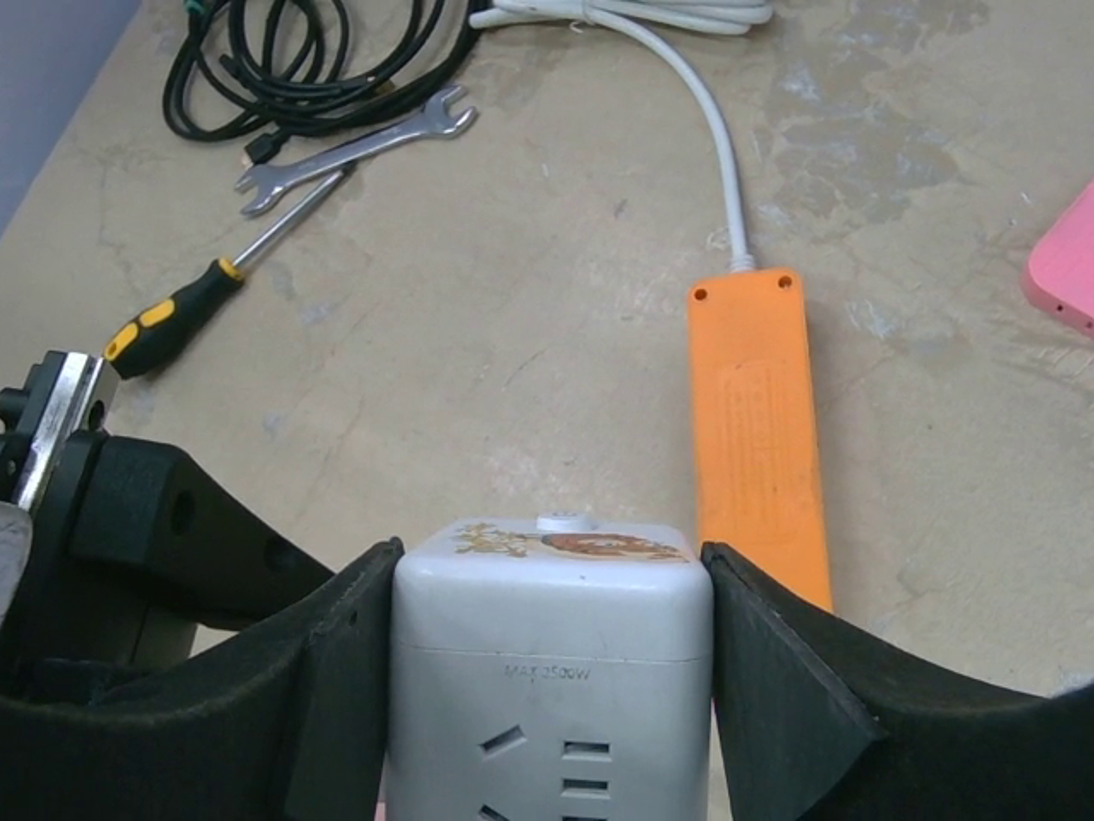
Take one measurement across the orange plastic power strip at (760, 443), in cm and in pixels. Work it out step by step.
True span ≈ 4.8 cm
Edges: (695, 450), (816, 438)
Apparent span = √((816 − 695)² + (450 − 438)²) = 122 px
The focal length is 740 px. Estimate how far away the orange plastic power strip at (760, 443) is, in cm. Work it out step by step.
Distance = focal length × true span / apparent span = 740 × 4.8 / 122 = 29.1 cm
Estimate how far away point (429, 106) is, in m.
0.446
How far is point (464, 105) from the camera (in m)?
0.444
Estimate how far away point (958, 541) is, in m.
0.297
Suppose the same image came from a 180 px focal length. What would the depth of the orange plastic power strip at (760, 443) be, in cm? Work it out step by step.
Distance = focal length × true span / apparent span = 180 × 4.8 / 122 = 7.1 cm
